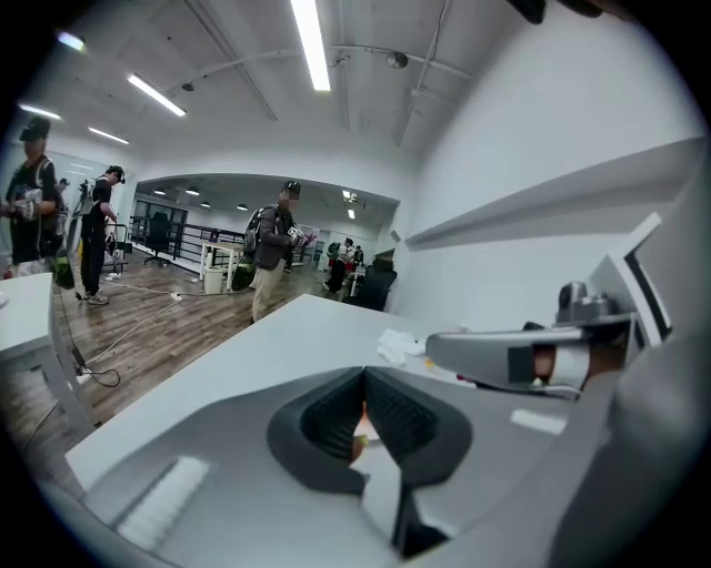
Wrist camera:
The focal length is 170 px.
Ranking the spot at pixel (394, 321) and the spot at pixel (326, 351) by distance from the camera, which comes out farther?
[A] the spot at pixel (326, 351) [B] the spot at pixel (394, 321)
B

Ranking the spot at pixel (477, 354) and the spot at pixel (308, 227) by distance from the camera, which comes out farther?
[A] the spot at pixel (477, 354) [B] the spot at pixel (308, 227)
B

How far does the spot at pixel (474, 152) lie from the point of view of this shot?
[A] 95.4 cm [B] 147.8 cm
A

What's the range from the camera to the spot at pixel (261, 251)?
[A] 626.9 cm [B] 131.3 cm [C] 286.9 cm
B

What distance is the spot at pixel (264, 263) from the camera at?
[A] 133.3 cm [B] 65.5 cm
A

